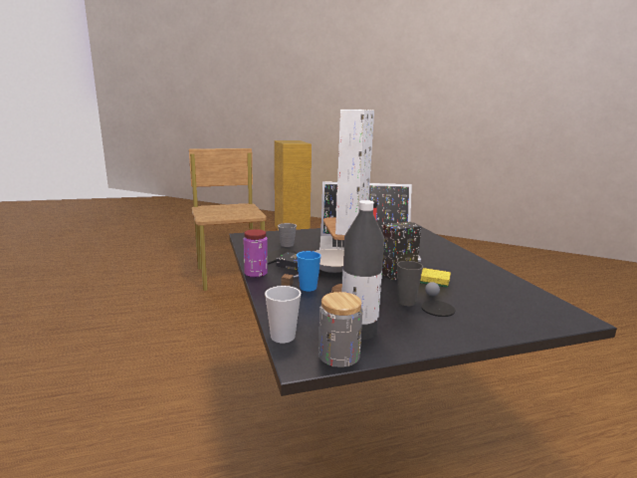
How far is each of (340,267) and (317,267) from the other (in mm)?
132

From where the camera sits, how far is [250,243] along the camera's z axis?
1.238 m

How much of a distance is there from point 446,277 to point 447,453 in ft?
2.175

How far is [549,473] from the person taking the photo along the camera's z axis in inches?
54.18

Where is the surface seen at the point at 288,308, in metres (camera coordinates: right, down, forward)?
(-0.065, 0.149, 0.894)

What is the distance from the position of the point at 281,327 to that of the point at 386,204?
2.932 ft

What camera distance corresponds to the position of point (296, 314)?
36.11 inches

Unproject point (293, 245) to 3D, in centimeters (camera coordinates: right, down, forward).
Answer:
(-9.6, 2.5, 157.8)

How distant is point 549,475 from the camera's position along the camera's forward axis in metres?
1.369

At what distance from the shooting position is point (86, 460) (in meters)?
1.378

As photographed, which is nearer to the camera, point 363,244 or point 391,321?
point 363,244

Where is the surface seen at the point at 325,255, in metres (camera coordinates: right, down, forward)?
(0.025, 0.056, 1.421)

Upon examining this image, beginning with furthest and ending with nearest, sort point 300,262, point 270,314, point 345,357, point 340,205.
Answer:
point 300,262, point 340,205, point 270,314, point 345,357

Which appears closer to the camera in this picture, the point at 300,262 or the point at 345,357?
the point at 345,357

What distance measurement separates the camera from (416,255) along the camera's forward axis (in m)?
1.301

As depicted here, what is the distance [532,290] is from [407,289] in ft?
1.403

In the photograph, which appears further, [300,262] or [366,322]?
[300,262]

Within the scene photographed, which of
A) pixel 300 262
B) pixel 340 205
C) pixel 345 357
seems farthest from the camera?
pixel 300 262

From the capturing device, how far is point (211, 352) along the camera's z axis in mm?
2001

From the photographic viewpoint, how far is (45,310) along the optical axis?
2.356 meters

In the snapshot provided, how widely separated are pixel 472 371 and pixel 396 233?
1023mm

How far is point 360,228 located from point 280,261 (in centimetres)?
52.8

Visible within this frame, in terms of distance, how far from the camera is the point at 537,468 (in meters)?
1.394
